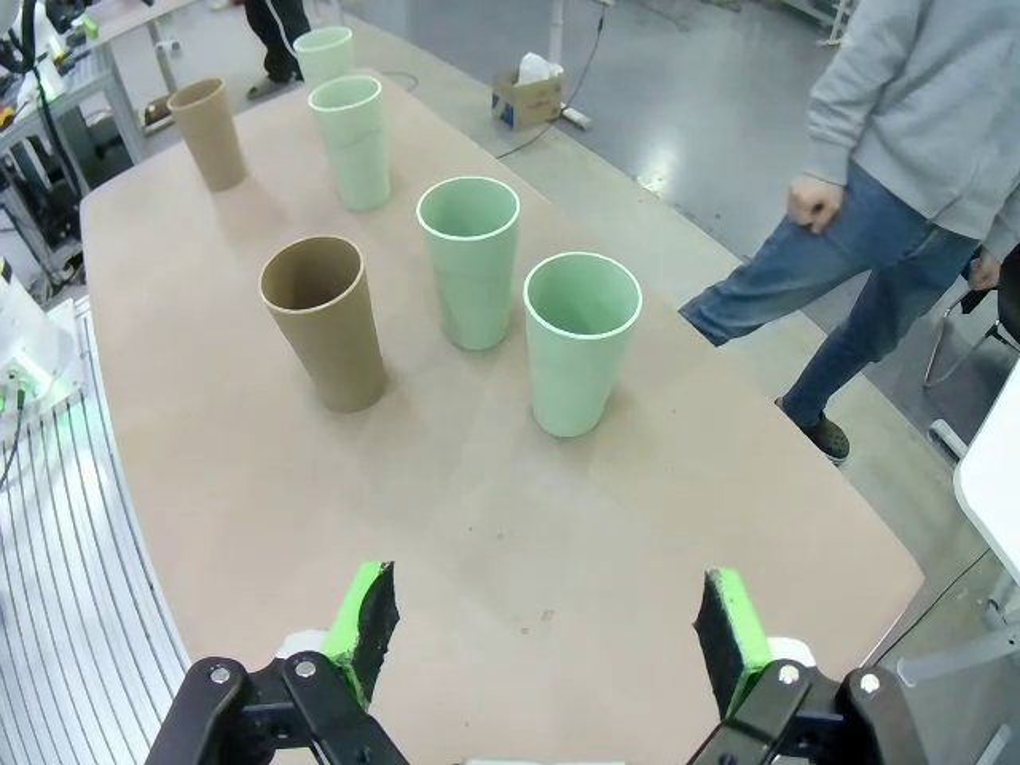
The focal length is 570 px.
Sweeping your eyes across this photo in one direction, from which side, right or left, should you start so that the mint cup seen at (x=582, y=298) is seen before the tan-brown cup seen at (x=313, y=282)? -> right
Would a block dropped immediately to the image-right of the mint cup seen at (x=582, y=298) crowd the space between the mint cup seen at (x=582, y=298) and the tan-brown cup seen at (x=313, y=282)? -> no
